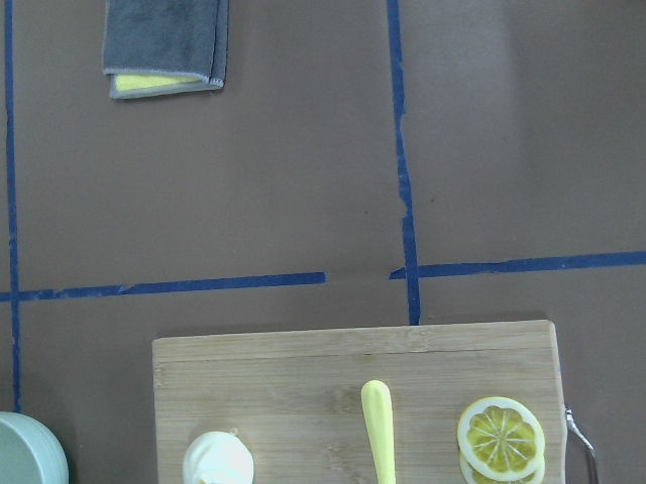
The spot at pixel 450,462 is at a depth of 351 mm.
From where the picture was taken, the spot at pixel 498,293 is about 366 mm away.
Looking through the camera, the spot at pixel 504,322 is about 354 mm away.
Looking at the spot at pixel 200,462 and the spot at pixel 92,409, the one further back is the spot at pixel 92,409.
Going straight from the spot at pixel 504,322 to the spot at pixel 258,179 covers 236 mm.
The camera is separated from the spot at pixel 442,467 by 352 mm.
